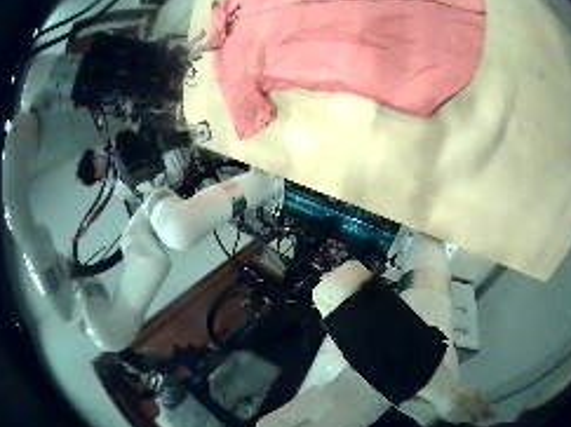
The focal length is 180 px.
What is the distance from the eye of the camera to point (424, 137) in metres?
0.205

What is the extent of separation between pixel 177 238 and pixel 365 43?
47.6cm

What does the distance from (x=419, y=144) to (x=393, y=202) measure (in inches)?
4.57

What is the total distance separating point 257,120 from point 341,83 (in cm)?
23.0

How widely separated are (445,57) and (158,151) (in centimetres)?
43.2

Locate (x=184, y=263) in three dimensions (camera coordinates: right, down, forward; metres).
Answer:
(-0.936, 0.476, 1.526)

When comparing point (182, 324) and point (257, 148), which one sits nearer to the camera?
point (257, 148)

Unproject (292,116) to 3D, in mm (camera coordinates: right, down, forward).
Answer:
(10, -203, 336)

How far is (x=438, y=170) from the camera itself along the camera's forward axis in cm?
21.2

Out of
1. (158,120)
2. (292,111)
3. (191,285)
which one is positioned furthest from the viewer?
(191,285)

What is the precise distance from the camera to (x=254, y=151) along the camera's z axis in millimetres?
449

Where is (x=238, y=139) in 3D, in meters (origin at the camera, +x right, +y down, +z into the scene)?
(-0.137, -0.204, 0.469)

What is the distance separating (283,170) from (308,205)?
0.122 meters

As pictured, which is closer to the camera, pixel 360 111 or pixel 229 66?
pixel 360 111

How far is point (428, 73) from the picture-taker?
0.146 m

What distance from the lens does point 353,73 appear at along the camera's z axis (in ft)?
0.674

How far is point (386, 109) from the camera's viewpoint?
0.223 metres

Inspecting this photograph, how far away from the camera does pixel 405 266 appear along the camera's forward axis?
274 mm

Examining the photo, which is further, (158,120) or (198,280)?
(198,280)

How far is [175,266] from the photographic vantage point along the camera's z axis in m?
1.474

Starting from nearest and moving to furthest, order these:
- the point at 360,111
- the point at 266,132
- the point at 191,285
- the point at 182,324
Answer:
the point at 360,111
the point at 266,132
the point at 182,324
the point at 191,285

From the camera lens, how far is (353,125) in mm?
270

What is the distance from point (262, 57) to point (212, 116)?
26.3 centimetres
